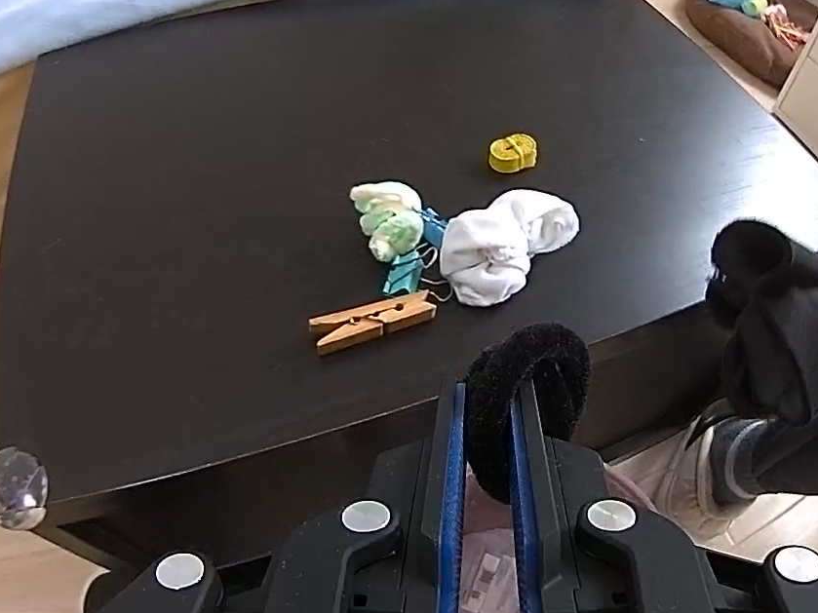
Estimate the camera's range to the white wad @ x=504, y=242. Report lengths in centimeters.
29.2 centimeters.
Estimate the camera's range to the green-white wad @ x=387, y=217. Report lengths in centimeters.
30.2 centimeters.
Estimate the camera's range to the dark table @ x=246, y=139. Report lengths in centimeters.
35.7 centimeters.
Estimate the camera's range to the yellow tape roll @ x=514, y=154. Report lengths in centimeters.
36.6 centimeters.
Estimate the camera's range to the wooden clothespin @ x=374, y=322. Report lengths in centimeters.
27.5 centimeters.
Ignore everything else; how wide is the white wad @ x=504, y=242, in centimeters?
4.2 centimeters.
